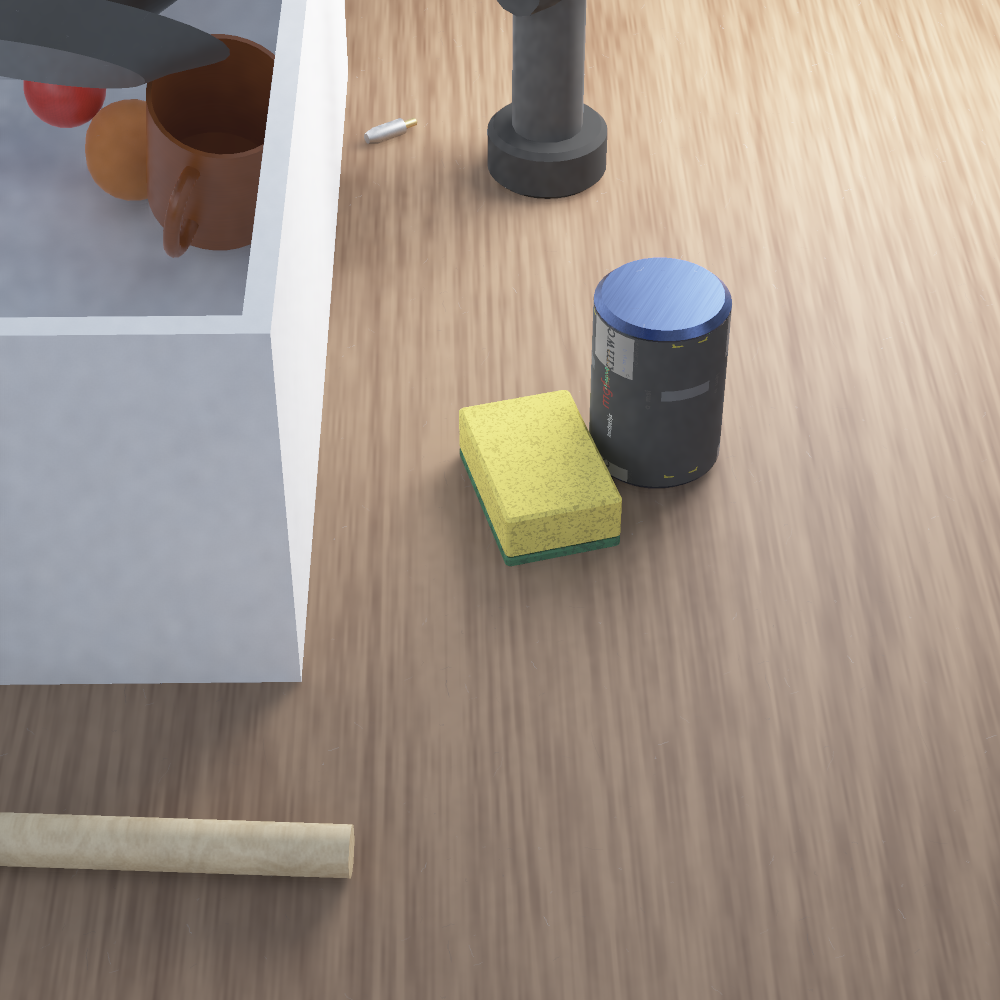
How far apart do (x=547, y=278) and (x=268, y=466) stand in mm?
400

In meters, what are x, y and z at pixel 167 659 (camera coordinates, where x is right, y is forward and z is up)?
(-0.166, 1.080, -0.080)

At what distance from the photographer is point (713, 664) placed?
1.10m

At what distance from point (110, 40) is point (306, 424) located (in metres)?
0.23

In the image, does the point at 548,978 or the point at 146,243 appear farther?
the point at 146,243

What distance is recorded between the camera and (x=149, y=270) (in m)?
1.35

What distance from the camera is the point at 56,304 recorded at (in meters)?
1.33

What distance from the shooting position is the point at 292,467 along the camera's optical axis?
105.2cm

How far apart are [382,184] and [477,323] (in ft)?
0.55

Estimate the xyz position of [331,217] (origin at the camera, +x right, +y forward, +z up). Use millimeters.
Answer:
(-105, 1352, 177)

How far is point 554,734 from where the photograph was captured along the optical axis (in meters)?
1.06

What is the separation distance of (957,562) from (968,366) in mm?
174

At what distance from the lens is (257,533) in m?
1.02

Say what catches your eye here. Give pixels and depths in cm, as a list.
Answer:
- sponge (539, 477): 115.8 cm
- plug (388, 130): 146.5 cm

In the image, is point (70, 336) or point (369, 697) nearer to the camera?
point (70, 336)

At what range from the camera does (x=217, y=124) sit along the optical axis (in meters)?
1.38

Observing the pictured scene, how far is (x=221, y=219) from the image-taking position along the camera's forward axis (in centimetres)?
132.0

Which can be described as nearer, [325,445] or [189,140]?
[325,445]
